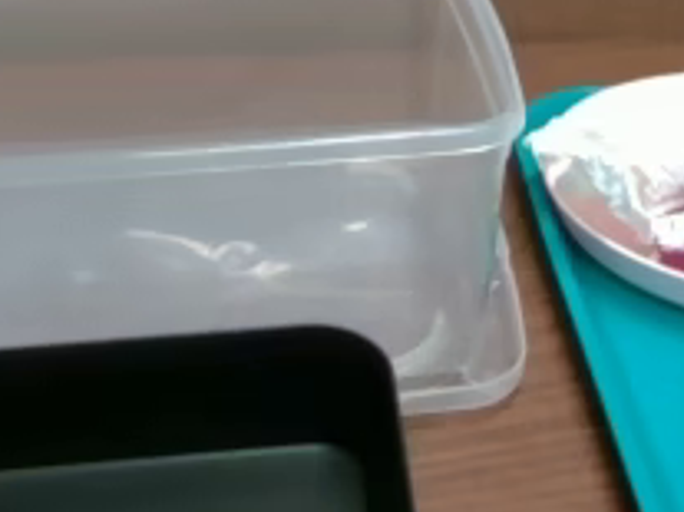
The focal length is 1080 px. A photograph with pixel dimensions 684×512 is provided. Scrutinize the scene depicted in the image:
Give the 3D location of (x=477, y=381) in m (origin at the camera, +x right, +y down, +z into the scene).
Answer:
(0.046, 0.042, 0.362)

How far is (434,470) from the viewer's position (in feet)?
1.101

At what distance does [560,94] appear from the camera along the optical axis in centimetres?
51.1

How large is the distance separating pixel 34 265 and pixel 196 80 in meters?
0.173

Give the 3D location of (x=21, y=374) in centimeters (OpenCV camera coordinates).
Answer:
(-9.2, 3.4, 32.1)

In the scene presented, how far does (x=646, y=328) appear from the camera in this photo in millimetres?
382

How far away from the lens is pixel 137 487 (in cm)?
33.4

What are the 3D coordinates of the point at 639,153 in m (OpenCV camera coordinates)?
(0.136, -0.047, 0.481)

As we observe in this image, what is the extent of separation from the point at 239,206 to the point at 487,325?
0.118m

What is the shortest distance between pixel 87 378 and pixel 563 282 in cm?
16.9

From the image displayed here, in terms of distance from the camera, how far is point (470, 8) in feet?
1.222

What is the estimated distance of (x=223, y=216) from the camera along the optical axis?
1.016 feet

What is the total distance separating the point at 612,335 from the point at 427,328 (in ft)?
0.265

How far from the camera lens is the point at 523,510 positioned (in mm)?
321

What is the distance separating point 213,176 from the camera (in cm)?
30.2

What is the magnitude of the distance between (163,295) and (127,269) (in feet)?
0.046

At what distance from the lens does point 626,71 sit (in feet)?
1.883

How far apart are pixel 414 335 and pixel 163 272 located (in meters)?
0.080
